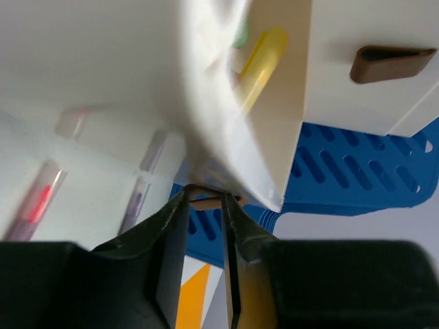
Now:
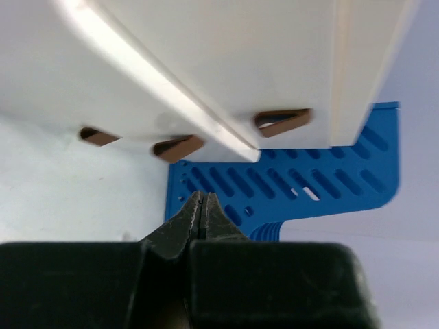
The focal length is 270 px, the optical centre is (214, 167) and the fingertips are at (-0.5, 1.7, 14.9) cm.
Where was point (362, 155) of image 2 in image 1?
[403, 152]
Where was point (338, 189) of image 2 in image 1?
[370, 181]
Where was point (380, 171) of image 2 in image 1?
[418, 171]
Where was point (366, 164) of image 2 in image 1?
[405, 161]
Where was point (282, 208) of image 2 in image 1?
[307, 189]
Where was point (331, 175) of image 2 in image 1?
[366, 166]
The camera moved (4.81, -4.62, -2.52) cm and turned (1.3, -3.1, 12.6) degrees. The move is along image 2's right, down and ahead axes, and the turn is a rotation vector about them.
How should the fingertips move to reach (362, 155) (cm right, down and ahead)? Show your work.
Same point in image 1: (403, 152)
Lens distortion: small
Without the rotation = (403, 152) rotated by (-1.3, 3.1, -12.6) degrees = (417, 114)
Parallax in x = 417 - 362 = 55 px
Pixels from centre = 417 - 214 = 203 px
Depth = (focal length * move right - pixels from centre * move ahead) / parallax = (270 * 4.81 - 203 * (-2.52)) / 55 = (1298.7 - (-511.56)) / 55 = 1810.26 / 55 = 32.9 cm
Right of the camera ≈ 18.2 cm
Down from the camera ≈ -1.4 cm
From the fingertips = (right, down, depth) - fingertips = (18.2, -1.4, 32.9) - (-0.5, 1.7, 14.9) = (18.7, -3.1, 18.0) cm
Between the fingers? no
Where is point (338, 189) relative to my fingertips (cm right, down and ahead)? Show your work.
Same point in image 1: (370, 181)
Lens distortion: small
Without the rotation = (370, 181) rotated by (-1.3, 3.1, -12.6) degrees = (390, 150)
Parallax in x = 390 - 338 = 52 px
Pixels from centre = 390 - 214 = 176 px
Depth = (focal length * move right - pixels from centre * move ahead) / parallax = (270 * 4.81 - 176 * (-2.52)) / 52 = (1298.7 - (-443.52)) / 52 = 1742.22 / 52 = 33.5 cm
Right of the camera = (x - centre x) * depth / focal length = (338 - 214) * 33.5 / 270 = 15.4 cm
Down from the camera = (y - centre y) * depth / focal length = (189 - 167) * 33.5 / 270 = 2.7 cm
From the fingertips = (right, down, depth) - fingertips = (15.4, 2.7, 33.5) - (-0.5, 1.7, 14.9) = (15.9, 1.0, 18.6) cm
Between the fingers? no
